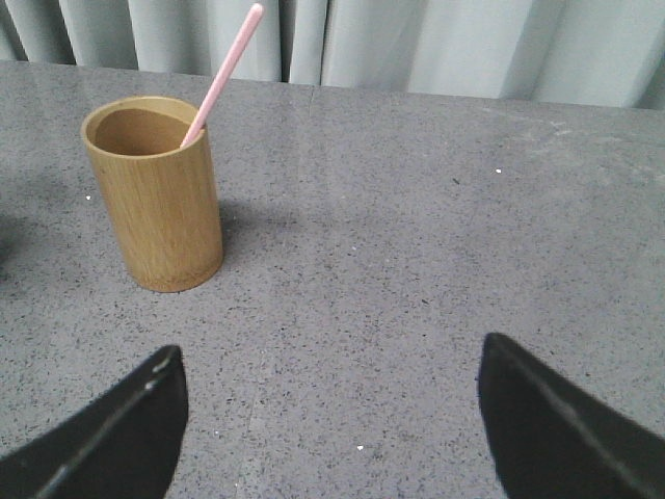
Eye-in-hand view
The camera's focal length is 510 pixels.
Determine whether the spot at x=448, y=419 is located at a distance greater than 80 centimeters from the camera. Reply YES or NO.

NO

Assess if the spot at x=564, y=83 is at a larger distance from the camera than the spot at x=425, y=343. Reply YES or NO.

YES

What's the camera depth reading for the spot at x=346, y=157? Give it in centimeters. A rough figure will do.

~56 centimeters

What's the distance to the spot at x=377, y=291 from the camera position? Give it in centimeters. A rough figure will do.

~42 centimeters

